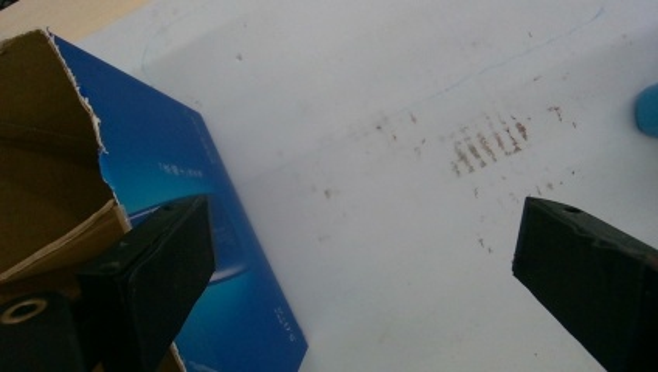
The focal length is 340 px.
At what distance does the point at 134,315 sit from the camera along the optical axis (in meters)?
0.061

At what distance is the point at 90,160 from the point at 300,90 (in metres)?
0.196

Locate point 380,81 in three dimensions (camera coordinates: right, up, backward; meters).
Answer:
(0.047, 0.097, -0.309)

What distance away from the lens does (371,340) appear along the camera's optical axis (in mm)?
306

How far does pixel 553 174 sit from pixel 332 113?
202 millimetres

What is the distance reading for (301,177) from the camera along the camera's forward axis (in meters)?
0.316

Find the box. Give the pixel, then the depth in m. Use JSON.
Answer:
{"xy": [171, 177], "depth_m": 0.216}

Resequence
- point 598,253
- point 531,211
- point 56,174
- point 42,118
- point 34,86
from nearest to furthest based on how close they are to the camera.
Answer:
point 598,253
point 531,211
point 34,86
point 42,118
point 56,174

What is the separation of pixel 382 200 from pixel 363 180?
2.5cm

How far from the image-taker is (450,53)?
30.3 centimetres

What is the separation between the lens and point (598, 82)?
11.38 inches

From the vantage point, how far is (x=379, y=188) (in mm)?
308

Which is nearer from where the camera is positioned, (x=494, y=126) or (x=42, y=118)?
(x=42, y=118)

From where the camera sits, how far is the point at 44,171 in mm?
245

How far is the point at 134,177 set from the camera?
0.178 m

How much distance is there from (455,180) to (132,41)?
0.344 metres

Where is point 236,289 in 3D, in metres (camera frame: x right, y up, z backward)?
(-0.064, -0.071, -0.233)

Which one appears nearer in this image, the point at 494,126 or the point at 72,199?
the point at 72,199
